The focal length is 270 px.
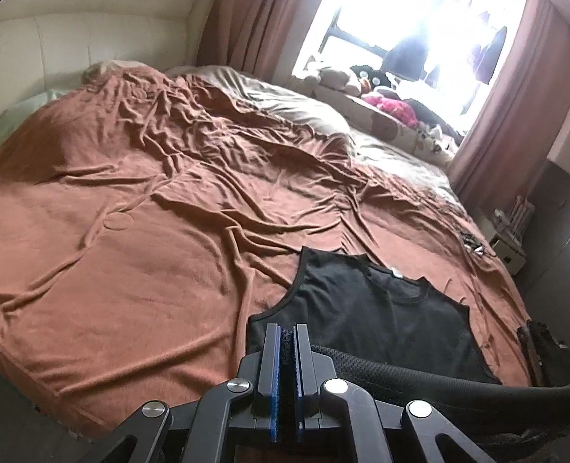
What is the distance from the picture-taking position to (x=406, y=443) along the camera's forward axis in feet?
0.173

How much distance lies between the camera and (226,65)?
134.7 cm

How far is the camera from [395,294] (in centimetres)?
48.1

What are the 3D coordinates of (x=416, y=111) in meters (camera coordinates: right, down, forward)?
(0.911, -0.863, 1.606)

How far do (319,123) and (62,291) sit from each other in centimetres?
103.5

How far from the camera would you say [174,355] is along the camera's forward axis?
0.828 feet

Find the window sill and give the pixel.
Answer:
(379, 120)

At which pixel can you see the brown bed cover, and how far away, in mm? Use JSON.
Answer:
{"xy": [127, 241], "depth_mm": 362}

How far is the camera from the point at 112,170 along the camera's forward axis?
0.495m

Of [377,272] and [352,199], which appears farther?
[352,199]

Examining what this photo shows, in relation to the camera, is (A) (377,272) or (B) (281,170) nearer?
(A) (377,272)

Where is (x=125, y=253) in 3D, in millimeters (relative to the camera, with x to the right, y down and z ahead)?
(-231, 27, 344)

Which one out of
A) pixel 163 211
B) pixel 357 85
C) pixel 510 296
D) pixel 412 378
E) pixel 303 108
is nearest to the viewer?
pixel 412 378

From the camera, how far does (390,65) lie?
159.6 cm

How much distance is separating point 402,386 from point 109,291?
1.094 feet

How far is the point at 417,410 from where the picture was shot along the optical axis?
5.9cm

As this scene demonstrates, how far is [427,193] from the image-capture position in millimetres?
1059

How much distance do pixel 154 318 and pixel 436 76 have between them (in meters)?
2.308

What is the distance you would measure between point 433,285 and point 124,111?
0.889 metres
